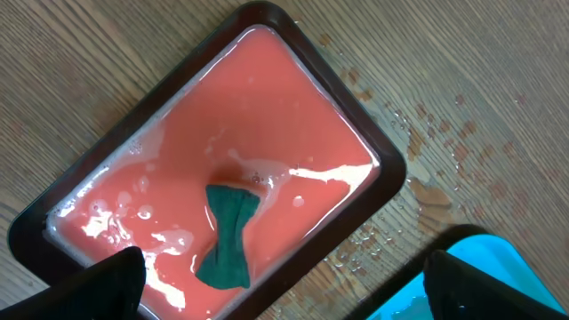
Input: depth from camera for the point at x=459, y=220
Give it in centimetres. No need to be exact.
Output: Estimated at 29 cm.
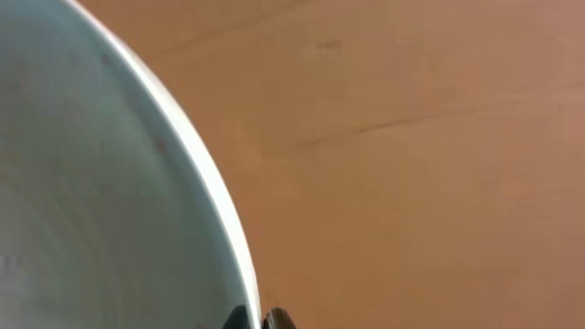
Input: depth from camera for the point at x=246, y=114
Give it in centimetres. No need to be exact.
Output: Estimated at 43 cm.
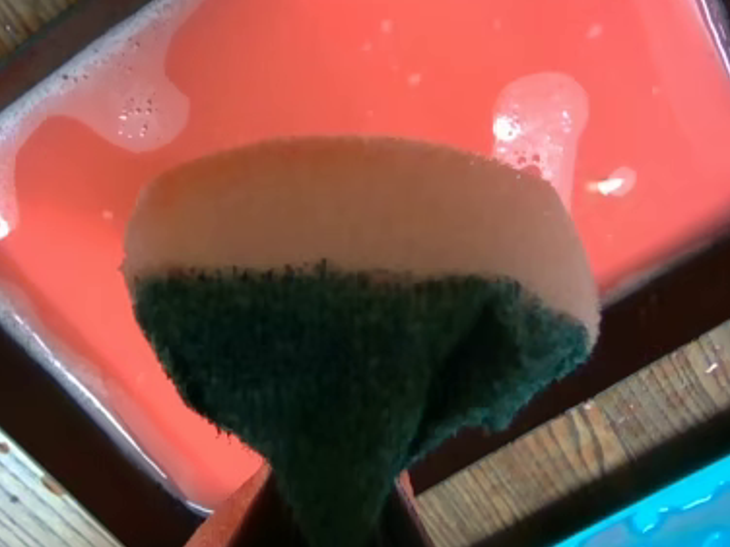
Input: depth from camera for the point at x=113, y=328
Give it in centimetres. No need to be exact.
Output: Estimated at 22 cm.
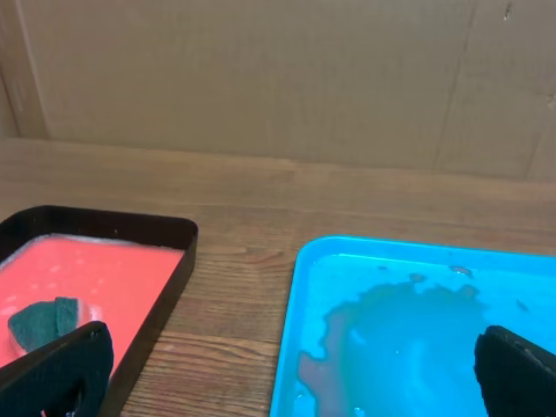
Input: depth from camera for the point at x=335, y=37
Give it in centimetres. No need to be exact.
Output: Estimated at 54 cm.
